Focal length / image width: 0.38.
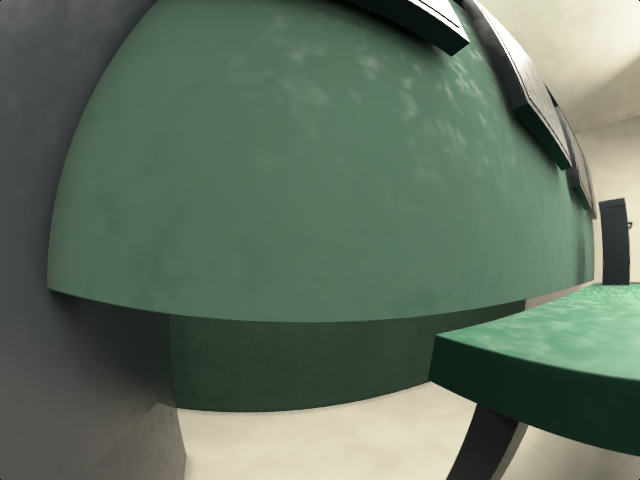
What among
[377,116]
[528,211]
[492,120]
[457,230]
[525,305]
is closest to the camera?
[377,116]

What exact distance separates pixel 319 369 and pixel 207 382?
0.627 metres

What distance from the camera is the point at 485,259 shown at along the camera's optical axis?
0.345 metres

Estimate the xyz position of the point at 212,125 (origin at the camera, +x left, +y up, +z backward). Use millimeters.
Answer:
(110, 117, -210)

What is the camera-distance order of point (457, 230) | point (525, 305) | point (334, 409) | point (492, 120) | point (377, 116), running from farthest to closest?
point (525, 305)
point (334, 409)
point (492, 120)
point (457, 230)
point (377, 116)

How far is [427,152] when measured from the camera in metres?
0.309

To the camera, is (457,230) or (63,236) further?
(457,230)

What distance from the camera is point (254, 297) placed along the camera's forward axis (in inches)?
8.45

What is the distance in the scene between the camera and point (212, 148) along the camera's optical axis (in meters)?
0.209

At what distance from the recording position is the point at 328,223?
0.246m

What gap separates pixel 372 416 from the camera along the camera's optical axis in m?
1.117

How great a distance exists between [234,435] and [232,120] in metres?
1.277

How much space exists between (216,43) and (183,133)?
142 mm

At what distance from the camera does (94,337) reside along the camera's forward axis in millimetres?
221

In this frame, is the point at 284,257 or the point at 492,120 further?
the point at 492,120

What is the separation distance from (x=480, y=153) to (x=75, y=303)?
0.690m

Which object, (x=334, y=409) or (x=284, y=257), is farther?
(x=334, y=409)

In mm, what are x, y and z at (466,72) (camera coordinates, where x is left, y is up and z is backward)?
(-353, 403, -404)

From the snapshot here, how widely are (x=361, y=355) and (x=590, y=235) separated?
7.194 ft

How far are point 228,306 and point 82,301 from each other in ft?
0.768

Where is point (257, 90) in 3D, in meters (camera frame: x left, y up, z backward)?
(0.070, 0.168, -0.228)

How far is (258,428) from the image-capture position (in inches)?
36.84

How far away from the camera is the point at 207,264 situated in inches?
7.94
